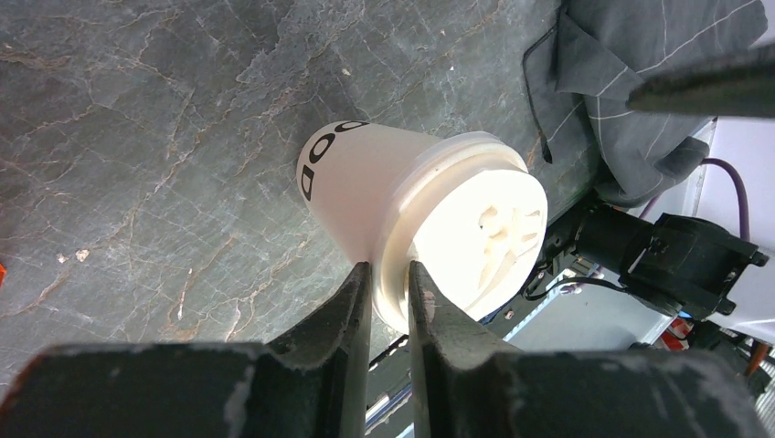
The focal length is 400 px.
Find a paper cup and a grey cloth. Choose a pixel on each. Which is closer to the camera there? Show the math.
Paper cup: at (415, 196), depth ~ 13.6 cm
Grey cloth: at (617, 40), depth ~ 27.8 cm
Depths: 13.6 < 27.8
Closer to the camera: paper cup
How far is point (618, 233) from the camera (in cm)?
39.5
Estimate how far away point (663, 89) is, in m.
0.09
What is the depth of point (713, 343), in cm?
325.6
